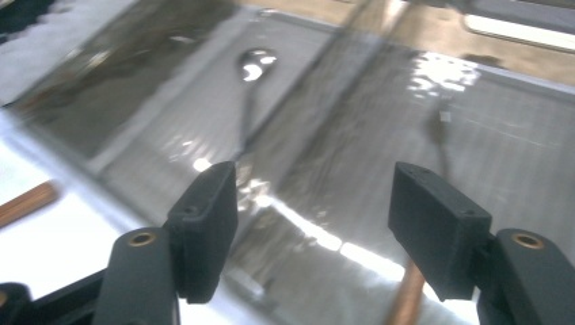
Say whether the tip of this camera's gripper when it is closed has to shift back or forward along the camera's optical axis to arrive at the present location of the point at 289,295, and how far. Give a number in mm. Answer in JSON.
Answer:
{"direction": "forward", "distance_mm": 74}

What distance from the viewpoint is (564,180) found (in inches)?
7.81

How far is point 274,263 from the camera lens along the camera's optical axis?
19.8 cm

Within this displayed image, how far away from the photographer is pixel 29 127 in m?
0.301

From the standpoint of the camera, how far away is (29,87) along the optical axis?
0.331m

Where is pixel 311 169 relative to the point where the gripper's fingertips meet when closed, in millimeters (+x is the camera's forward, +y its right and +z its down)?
(112, 9, -1)

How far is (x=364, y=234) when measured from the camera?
0.651 ft

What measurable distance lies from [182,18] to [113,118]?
0.515 ft

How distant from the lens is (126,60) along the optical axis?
33.2cm

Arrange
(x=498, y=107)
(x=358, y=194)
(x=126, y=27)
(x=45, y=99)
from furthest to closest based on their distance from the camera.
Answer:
(x=126, y=27) → (x=45, y=99) → (x=498, y=107) → (x=358, y=194)

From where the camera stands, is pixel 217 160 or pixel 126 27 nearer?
pixel 217 160

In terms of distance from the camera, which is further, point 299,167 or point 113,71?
point 113,71

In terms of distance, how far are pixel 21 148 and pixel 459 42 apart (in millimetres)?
423

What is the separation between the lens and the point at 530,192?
0.647 ft

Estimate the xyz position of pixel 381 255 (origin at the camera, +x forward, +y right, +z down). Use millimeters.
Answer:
(190, 61, 60)

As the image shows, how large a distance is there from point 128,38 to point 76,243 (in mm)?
251

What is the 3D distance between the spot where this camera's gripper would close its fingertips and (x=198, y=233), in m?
0.055

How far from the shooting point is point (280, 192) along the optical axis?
0.718ft

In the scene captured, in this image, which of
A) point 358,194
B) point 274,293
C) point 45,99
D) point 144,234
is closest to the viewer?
point 144,234

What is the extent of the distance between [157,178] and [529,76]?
0.319 metres

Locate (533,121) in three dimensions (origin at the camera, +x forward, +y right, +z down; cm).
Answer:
(22.5, 19.0, -3.2)

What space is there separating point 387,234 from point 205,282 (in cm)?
15.4

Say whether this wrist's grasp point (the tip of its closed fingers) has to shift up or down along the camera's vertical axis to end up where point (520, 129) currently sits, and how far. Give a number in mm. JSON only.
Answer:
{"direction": "up", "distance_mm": 32}

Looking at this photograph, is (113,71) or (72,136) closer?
(72,136)

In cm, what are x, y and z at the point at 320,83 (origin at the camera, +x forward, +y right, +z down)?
(23.1, 2.6, -6.2)

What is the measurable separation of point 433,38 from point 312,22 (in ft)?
0.412

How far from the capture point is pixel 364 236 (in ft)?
0.649
